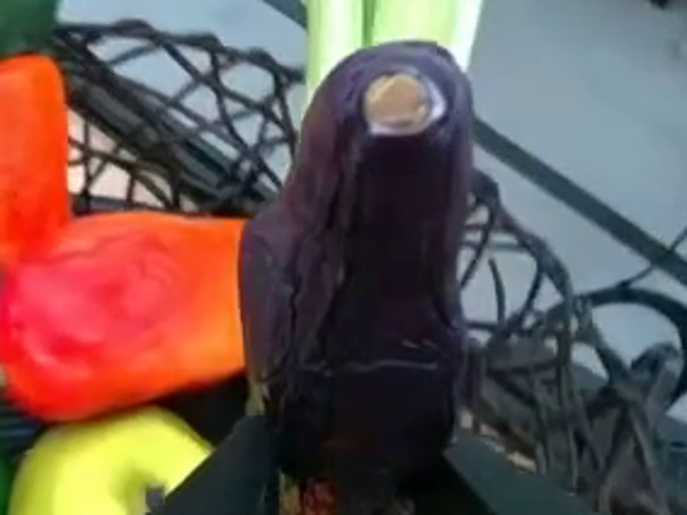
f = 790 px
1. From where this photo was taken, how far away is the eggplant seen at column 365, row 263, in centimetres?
8.1
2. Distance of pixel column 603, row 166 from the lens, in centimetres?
183.4
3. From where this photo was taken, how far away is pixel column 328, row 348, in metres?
0.086
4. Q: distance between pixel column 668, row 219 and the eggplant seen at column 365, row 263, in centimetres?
185.1
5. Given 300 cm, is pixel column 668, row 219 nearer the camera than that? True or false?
True.
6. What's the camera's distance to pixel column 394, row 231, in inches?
3.1
